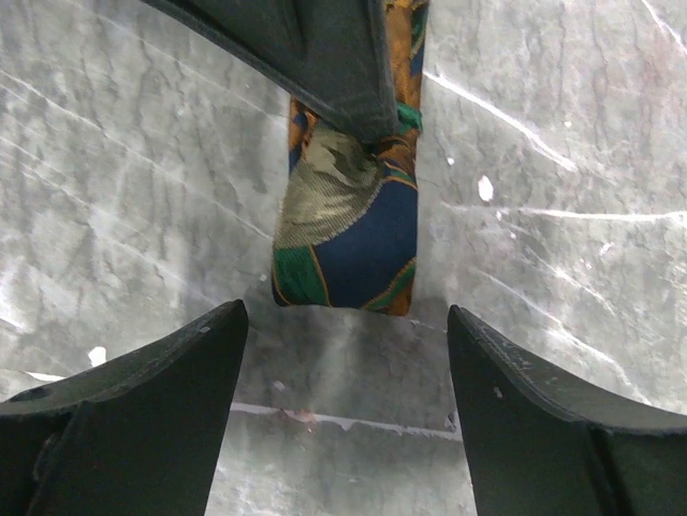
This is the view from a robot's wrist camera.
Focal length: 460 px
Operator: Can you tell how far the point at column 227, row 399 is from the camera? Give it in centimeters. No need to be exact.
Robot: About 13 centimeters.
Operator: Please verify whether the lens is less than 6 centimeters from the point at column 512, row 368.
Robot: no
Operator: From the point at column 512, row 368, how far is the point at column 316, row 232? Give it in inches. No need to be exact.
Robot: About 3 inches apart.
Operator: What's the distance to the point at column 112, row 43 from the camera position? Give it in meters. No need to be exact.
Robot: The depth is 0.16 meters.
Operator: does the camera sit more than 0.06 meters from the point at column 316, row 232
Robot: yes
